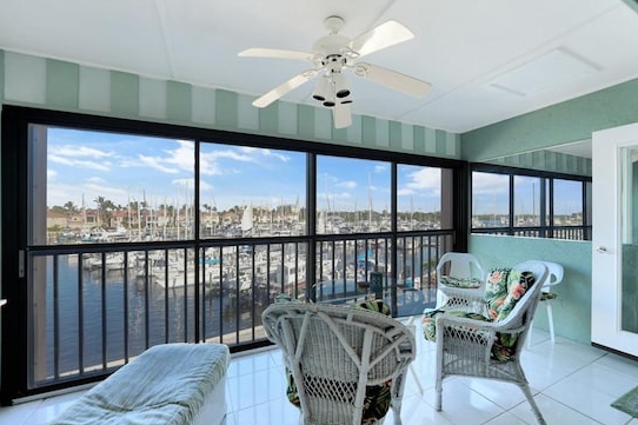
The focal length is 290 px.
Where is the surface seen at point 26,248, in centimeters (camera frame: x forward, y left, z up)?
(211, 210, -27)

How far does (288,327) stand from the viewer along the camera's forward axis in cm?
127

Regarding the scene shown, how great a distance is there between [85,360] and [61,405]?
0.39 metres

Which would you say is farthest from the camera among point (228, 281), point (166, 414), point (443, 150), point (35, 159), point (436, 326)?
point (443, 150)

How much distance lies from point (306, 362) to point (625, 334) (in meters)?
2.98

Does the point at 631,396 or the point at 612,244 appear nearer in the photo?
the point at 631,396

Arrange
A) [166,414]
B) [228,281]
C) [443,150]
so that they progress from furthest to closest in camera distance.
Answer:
[443,150]
[228,281]
[166,414]

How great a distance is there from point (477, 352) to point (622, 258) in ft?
6.24

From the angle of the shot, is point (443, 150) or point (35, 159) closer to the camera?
point (35, 159)

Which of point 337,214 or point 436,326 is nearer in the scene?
point 436,326

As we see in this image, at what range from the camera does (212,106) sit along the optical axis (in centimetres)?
270

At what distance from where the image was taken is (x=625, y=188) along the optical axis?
8.09 feet

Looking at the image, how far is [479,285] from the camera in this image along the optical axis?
266cm

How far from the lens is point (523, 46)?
6.52ft

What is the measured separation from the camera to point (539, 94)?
2.79 m

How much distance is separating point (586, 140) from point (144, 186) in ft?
13.7

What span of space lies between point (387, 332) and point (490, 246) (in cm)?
320

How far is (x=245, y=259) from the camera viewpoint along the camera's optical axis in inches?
121

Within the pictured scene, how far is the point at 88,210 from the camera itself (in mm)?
2339

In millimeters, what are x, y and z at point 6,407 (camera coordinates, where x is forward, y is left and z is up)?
(1987, 2143, -1347)

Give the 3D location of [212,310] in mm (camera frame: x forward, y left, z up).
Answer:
(2849, 1056, -980)

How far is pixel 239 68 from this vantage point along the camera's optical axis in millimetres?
2358

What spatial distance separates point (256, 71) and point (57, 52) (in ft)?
4.56
